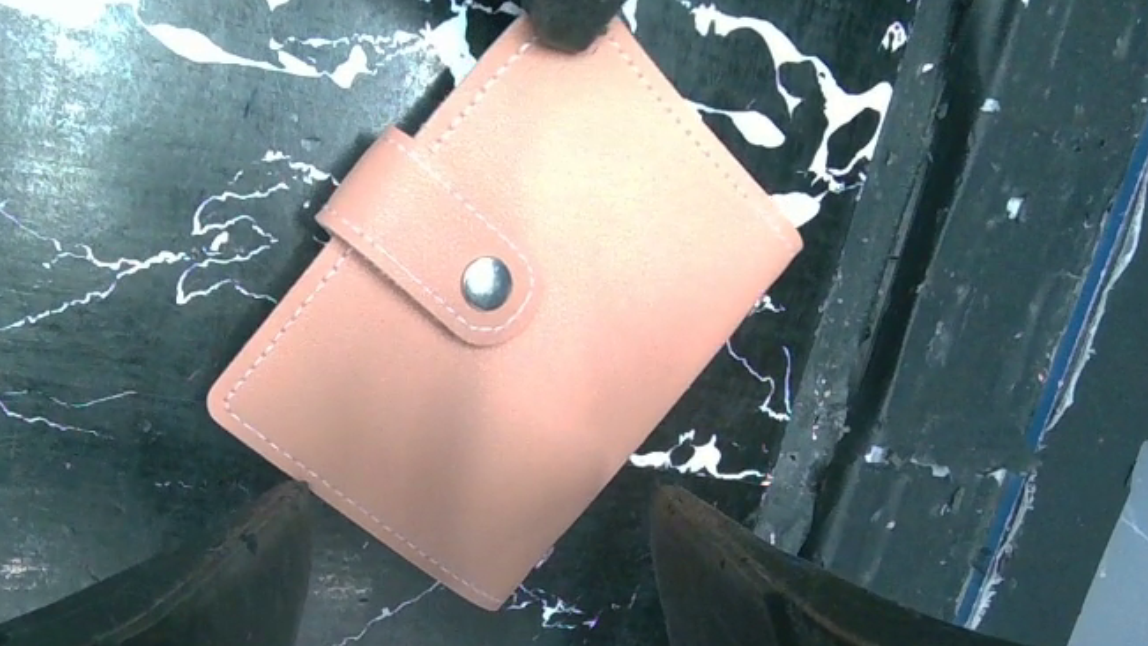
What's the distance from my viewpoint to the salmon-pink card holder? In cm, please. roughly 14.5cm
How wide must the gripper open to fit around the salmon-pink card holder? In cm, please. roughly 10.3cm
